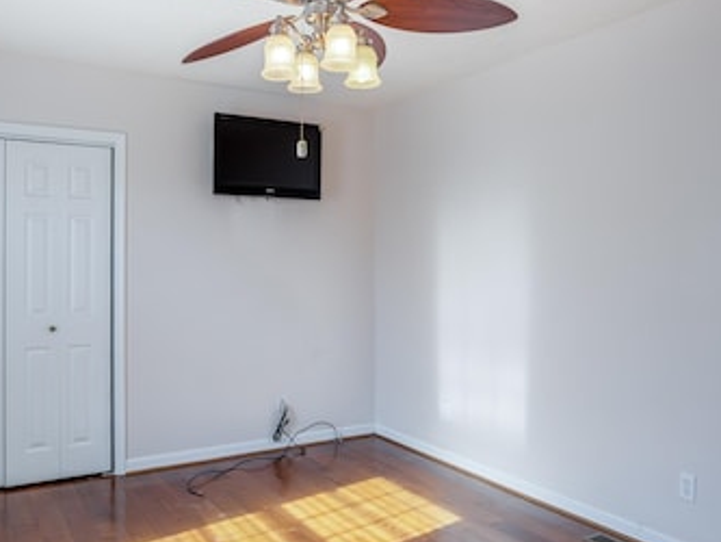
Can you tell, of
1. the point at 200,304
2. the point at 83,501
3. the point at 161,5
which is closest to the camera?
the point at 161,5

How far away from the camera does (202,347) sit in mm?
4266

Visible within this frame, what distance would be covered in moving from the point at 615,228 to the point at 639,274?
0.25 metres

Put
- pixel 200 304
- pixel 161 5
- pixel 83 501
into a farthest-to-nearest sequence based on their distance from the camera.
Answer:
pixel 200 304, pixel 83 501, pixel 161 5

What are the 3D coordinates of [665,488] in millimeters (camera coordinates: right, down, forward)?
(1362, 978, 3097)

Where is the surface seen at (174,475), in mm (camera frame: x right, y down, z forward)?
(-1146, 1247, 3988)

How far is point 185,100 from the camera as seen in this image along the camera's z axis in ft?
13.7

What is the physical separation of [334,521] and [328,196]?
232 centimetres

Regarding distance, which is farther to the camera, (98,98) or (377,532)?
(98,98)

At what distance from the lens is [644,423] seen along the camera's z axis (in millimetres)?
3189

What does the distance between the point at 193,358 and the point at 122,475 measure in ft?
2.69

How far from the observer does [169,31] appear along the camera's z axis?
330 centimetres

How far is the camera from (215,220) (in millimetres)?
4296

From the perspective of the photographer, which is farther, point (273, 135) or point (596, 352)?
point (273, 135)

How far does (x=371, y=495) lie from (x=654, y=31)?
2744 millimetres

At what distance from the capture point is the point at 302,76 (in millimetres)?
2146

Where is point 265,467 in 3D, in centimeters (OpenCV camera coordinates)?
(-62, 125, 420)

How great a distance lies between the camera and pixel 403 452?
15.1 ft

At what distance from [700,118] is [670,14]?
50 cm

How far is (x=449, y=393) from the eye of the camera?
4.36 metres

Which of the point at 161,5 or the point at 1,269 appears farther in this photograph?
the point at 1,269

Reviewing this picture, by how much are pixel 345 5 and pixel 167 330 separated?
2.70m

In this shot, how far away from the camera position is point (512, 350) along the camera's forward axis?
3.87 metres
